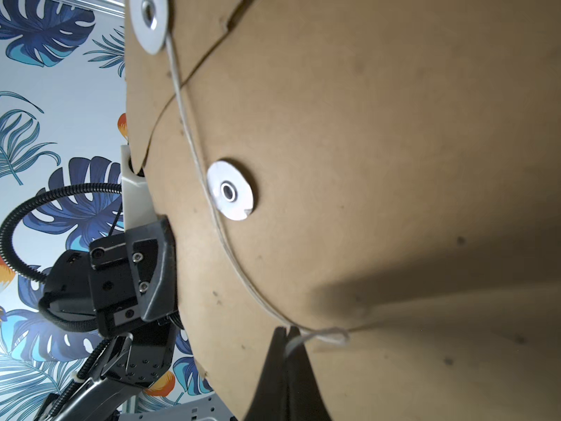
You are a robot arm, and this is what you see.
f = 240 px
closer to camera (point 340,238 vs point 529,119) - point 529,119
depth to point 410,372 - 78 millimetres
distance camera to point 84,51 - 607 millimetres
farther object (point 222,103 | point 219,407) - point 219,407
depth reading for point 225,205 - 104 millimetres
straight-line distance point 529,119 to point 340,238 - 49 millimetres
